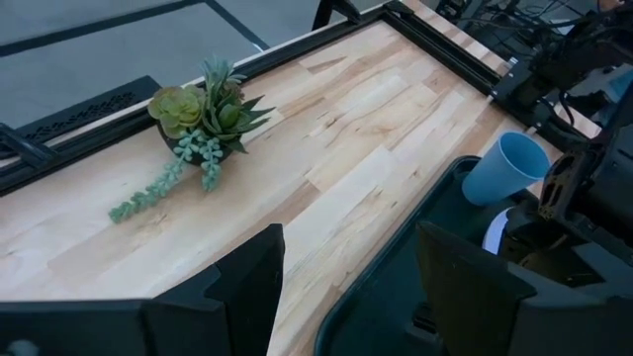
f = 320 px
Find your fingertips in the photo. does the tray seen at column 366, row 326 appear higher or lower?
Lower
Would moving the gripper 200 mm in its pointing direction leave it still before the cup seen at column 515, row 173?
Yes
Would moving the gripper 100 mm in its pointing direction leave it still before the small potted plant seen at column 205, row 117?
Yes
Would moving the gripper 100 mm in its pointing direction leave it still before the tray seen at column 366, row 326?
Yes
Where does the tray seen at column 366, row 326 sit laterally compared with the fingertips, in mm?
43 mm to the right
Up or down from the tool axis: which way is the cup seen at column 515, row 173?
Down
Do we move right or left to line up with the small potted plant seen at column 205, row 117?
Left
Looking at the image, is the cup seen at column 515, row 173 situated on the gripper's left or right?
Right
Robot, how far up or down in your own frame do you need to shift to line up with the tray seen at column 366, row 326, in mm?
227 mm down
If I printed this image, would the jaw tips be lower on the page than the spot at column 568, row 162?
Yes
